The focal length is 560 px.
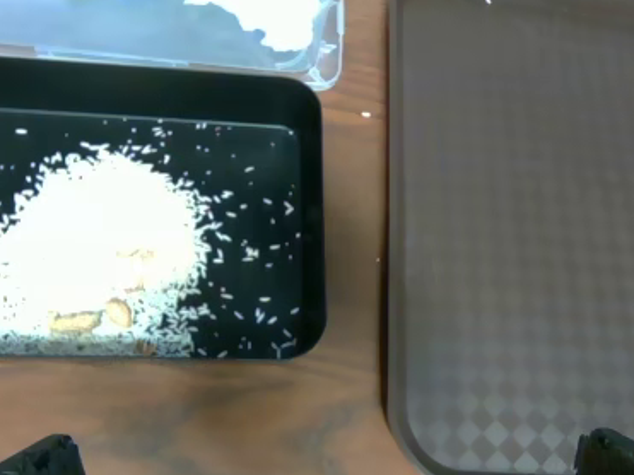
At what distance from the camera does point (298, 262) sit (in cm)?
35.7

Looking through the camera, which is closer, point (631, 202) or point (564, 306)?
point (564, 306)

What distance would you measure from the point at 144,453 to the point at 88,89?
232mm

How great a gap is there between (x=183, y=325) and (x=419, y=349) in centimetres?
14.4

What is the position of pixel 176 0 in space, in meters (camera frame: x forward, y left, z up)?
(0.411, 0.101, 0.171)

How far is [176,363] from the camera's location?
32.3cm

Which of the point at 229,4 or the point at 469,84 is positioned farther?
the point at 469,84

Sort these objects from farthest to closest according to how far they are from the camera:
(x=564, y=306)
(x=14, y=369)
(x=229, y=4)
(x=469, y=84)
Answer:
(x=469, y=84)
(x=229, y=4)
(x=564, y=306)
(x=14, y=369)

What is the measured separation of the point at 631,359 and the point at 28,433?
0.370 metres

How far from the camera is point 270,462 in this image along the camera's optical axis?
0.306 m

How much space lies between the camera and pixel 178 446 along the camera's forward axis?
30.4 cm

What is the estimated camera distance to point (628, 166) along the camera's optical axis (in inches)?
16.67

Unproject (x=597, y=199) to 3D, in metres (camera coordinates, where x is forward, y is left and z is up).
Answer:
(0.407, -0.207, 0.028)

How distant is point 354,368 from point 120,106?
0.763 feet

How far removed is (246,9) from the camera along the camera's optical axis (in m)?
0.403

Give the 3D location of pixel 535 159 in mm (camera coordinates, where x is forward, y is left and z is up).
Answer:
(414, -163, 58)

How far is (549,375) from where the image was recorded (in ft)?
1.131

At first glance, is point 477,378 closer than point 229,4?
Yes

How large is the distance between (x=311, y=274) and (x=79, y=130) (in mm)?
184

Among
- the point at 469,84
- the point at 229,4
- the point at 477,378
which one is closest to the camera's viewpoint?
the point at 477,378

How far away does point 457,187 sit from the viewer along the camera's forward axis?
395 millimetres

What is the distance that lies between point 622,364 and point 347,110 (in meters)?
0.257

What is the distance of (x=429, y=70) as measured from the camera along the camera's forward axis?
1.433ft
